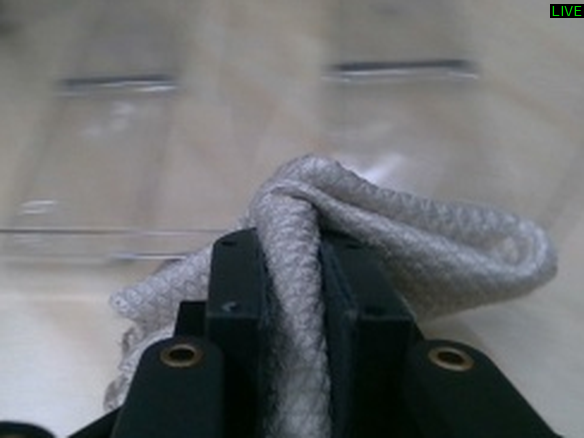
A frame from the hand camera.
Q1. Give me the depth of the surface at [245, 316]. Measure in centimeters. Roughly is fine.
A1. 7

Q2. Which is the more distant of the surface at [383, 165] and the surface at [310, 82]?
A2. surface at [310, 82]

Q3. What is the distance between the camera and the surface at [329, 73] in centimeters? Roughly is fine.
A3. 19

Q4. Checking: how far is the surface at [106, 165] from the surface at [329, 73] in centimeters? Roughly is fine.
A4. 9

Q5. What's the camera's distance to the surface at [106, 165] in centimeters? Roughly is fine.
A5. 17

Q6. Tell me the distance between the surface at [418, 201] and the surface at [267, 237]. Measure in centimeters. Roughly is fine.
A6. 3

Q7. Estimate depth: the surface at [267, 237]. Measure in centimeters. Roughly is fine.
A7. 10

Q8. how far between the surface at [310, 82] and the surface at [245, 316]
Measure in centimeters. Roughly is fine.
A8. 13

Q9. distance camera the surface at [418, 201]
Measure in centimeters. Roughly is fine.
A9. 11

